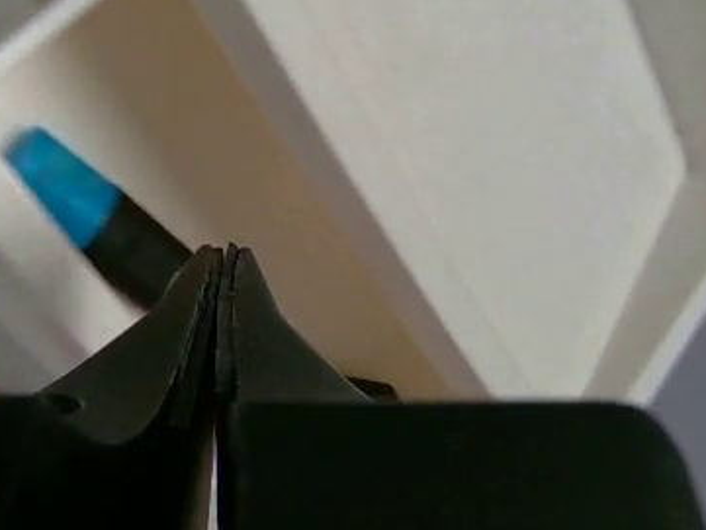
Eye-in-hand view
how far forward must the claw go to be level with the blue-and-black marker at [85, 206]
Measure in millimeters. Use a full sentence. The forward distance from the fingertips along the approach axis to the blue-and-black marker at [85, 206] is 62 mm.
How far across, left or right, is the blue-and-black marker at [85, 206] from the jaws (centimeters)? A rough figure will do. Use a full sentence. The TCP must translate sideways to align with the blue-and-black marker at [85, 206], by 5 cm left.
